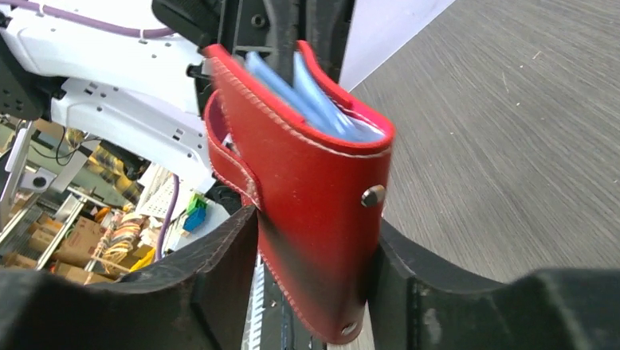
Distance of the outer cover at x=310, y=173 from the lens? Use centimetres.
roughly 9.0 centimetres
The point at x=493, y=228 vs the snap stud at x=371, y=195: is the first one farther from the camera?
yep
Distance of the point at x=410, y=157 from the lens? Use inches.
roughly 16.7 inches
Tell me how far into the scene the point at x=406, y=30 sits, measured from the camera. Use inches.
roughly 24.4 inches
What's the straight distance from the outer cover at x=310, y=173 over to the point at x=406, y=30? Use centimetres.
roughly 61.5 centimetres
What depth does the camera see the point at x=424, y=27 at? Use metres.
roughly 0.577 metres
